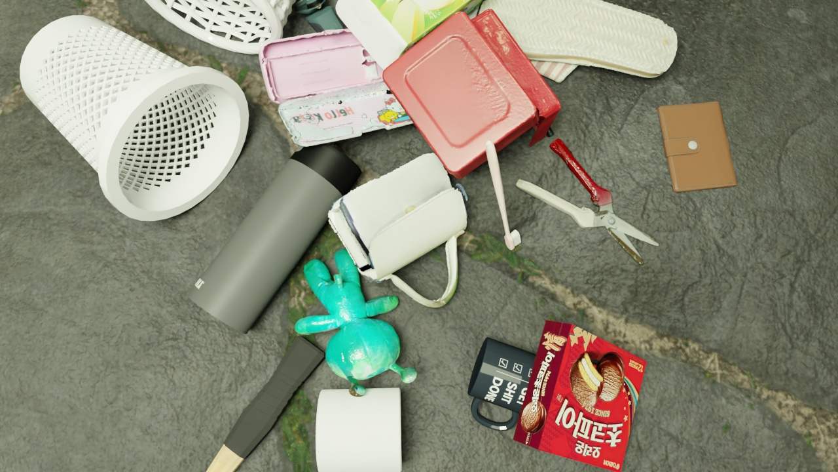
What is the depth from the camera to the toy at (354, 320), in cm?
70.8
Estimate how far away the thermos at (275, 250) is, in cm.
73.0
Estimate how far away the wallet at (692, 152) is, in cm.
80.2
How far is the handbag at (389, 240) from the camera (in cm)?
72.2
